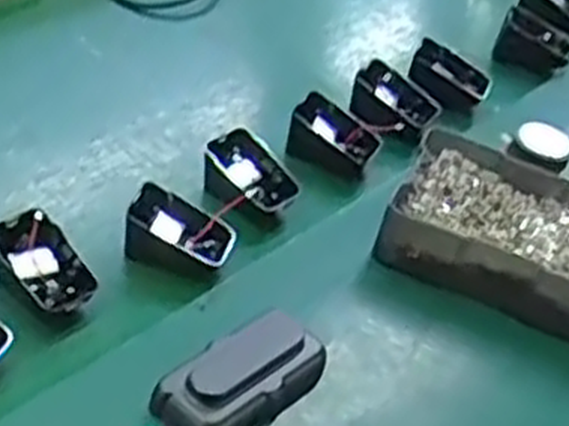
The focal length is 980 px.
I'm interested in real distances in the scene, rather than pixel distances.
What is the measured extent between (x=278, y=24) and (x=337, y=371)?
1.00 meters

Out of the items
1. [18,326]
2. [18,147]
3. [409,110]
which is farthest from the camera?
[409,110]

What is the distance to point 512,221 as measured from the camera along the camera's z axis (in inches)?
27.76

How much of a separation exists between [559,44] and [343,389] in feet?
1.66

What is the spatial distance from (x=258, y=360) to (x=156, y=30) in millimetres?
473

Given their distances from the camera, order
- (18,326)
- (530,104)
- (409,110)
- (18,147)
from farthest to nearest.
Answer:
(530,104) → (409,110) → (18,147) → (18,326)

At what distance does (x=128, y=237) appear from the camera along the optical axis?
643 mm

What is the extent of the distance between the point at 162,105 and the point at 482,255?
11.57 inches

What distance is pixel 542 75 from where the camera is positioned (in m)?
0.97

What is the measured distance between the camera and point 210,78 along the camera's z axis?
865mm

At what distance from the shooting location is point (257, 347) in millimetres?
554

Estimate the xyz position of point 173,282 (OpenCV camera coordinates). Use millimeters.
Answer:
(-73, 46, 641)

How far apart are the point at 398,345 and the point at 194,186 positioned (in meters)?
0.20

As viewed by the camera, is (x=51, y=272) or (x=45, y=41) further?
(x=45, y=41)

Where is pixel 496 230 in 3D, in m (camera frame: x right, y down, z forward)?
(0.147, 0.013, 0.703)

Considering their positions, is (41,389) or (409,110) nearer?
(41,389)

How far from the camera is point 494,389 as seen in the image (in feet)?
2.07

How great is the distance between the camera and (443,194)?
0.71 m

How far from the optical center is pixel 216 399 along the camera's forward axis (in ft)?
1.70

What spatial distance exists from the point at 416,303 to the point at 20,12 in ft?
1.67

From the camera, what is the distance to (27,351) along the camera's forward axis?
1.863 feet

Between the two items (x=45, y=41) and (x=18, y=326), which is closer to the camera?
(x=18, y=326)

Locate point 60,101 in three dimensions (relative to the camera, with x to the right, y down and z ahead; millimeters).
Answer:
(-180, -90, 785)
